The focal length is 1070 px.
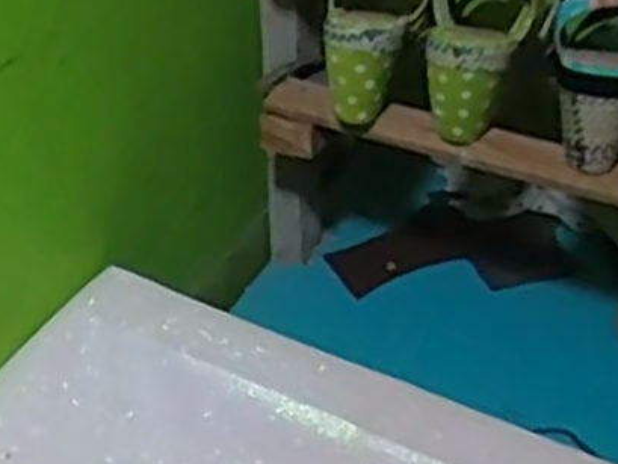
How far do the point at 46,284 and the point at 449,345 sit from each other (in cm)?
40.8

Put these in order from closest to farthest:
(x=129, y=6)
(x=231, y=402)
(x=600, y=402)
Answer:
(x=231, y=402) → (x=129, y=6) → (x=600, y=402)

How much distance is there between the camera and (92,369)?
0.811 m

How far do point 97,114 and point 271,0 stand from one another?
19.6 centimetres

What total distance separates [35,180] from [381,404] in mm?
310

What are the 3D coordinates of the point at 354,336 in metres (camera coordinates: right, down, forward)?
(0.043, 0.103, 1.076)

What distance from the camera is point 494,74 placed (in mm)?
818

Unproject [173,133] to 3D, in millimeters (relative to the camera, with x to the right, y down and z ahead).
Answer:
(-125, -90, 977)

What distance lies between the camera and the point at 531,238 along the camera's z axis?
119.9 centimetres

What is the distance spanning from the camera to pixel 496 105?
2.804 ft

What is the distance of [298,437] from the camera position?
0.762 m

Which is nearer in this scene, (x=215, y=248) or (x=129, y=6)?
(x=129, y=6)

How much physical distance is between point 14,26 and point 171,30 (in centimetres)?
22.8

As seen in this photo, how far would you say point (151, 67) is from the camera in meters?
0.927

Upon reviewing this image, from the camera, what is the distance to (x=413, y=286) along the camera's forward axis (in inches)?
43.22

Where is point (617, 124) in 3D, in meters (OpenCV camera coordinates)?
(0.214, -0.075, 0.790)

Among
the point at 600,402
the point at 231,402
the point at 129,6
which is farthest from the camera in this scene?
the point at 600,402

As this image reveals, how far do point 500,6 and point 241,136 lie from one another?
0.868 feet

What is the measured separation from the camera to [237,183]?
1.059 metres

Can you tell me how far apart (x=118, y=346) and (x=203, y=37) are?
0.299 metres

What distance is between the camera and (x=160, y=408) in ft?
2.568

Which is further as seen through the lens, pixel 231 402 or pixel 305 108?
pixel 305 108
